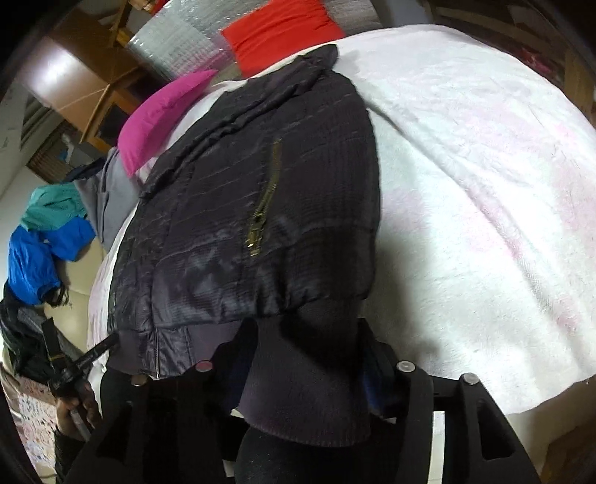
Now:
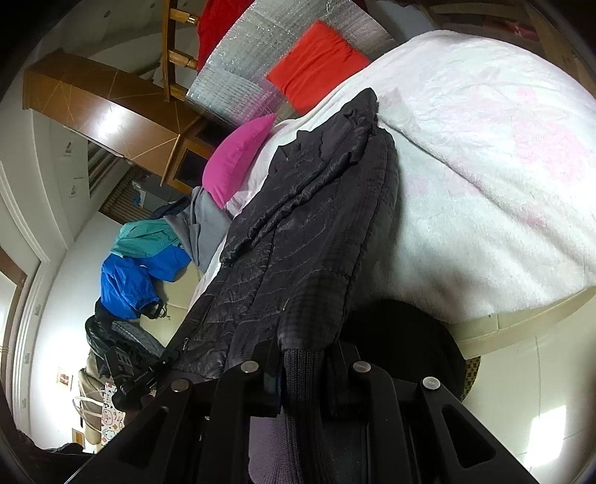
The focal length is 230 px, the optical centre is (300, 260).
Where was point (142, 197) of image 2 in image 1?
[69, 152]
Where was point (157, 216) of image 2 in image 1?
[69, 179]
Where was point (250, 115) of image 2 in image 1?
[190, 71]
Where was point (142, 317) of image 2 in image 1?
[45, 305]
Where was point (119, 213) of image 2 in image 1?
[45, 168]
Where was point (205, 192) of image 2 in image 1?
[120, 154]
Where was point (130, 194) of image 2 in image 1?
[59, 148]
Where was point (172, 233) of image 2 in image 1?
[79, 202]
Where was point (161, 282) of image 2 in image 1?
[64, 261]
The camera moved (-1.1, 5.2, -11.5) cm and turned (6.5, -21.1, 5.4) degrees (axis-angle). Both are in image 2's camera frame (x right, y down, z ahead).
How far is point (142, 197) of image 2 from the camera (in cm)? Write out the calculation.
Match in image 1: (69, 152)
Lens distortion: too large to triangulate
Depth ~ 338.1 cm
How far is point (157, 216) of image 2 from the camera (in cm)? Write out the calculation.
Match in image 1: (69, 179)
Lens distortion: too large to triangulate
Depth ~ 107.9 cm
